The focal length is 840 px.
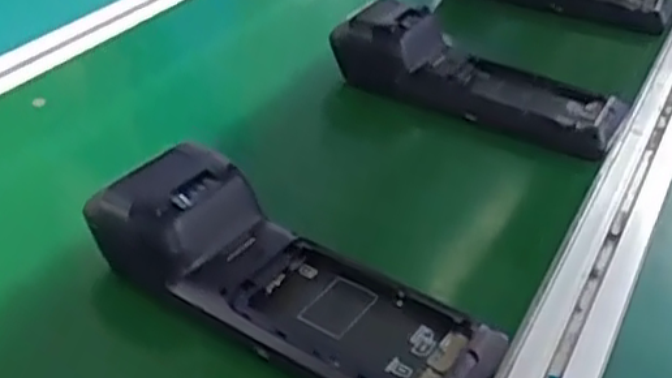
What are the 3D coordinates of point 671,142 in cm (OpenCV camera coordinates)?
(26.0, -3.6, 65.1)

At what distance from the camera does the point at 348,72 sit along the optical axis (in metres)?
0.643

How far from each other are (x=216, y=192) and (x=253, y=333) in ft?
0.274

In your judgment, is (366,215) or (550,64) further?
(366,215)

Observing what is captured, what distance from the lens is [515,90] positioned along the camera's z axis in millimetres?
624

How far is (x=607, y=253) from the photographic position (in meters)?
0.522

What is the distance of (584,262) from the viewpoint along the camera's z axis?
1.661 feet

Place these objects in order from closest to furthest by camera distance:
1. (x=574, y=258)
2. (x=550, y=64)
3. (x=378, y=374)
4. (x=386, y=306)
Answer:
(x=378, y=374), (x=386, y=306), (x=574, y=258), (x=550, y=64)

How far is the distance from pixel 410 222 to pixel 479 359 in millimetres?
567

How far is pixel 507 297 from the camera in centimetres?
99.9

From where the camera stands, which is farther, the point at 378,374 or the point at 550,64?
the point at 550,64

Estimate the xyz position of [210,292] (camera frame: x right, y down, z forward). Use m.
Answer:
(-0.064, 0.053, 0.424)

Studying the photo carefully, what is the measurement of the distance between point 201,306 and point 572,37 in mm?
530

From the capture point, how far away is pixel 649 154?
60.8 cm

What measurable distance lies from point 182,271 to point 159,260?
0.013 metres

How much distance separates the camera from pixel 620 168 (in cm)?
57.6

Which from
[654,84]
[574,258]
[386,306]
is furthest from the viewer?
[654,84]

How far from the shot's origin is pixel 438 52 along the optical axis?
638mm

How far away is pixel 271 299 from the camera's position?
0.431 meters

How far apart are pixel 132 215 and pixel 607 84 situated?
0.572 m

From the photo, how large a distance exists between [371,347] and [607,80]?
1.727 ft

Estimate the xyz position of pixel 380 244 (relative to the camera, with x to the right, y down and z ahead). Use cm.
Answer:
(5.5, 6.7, 101.7)
